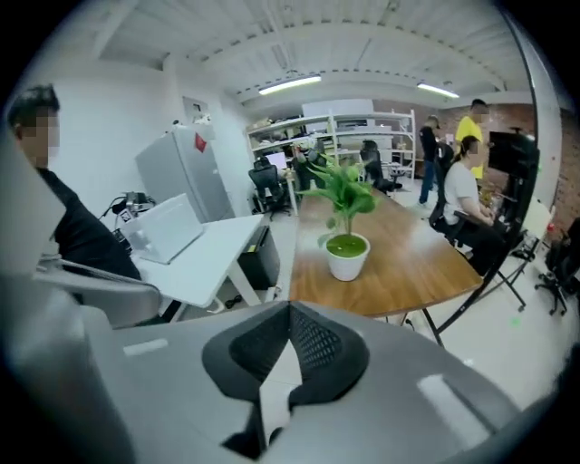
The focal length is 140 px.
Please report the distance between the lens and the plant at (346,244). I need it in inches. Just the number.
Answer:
13
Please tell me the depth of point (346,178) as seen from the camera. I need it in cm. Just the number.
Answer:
23
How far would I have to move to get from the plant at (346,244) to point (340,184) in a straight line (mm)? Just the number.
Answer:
157
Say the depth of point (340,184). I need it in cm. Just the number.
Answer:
24
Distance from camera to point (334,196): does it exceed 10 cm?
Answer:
Yes
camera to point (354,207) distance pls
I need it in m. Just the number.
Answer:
0.24
